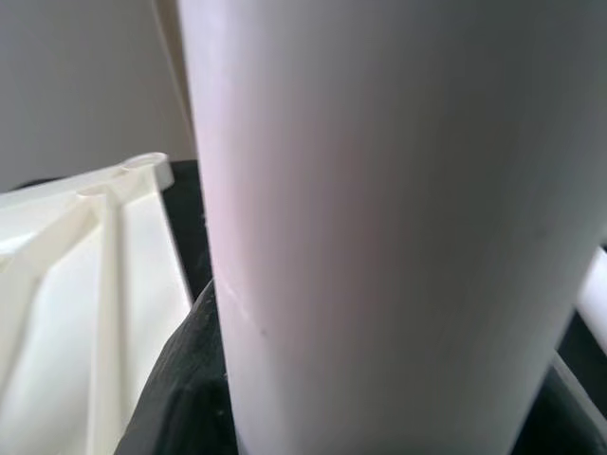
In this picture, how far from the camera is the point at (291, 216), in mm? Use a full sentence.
The camera is separated from the point at (291, 216) by 50 mm.
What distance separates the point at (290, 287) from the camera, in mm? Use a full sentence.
The distance between the lens and the point at (290, 287) is 54 mm.
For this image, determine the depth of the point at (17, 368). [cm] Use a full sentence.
The point at (17, 368) is at a depth of 27.4 cm.
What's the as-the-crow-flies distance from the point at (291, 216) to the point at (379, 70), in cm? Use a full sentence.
A straight line from the point at (291, 216) to the point at (379, 70) would be 2.1 cm long.
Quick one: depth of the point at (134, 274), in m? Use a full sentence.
From the lens, the point at (134, 274) is about 0.364 m away.
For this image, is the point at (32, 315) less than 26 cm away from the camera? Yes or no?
no
